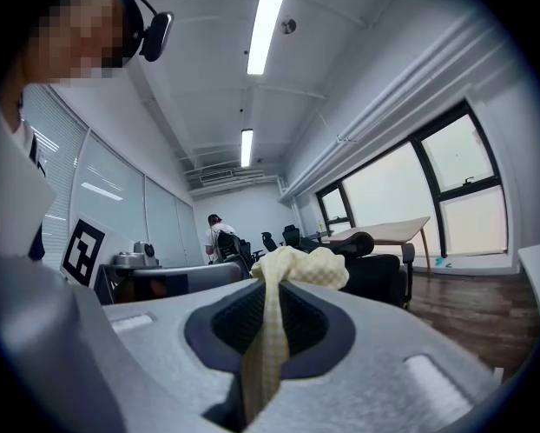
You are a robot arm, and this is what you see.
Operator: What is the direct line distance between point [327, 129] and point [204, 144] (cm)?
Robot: 300.5 centimeters
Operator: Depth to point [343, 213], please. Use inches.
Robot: 121.7 inches
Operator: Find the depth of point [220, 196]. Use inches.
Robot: 170.7 inches
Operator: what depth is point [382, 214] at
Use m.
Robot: 2.059 meters
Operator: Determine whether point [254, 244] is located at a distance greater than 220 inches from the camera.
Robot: no
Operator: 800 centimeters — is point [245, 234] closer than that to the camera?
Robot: yes
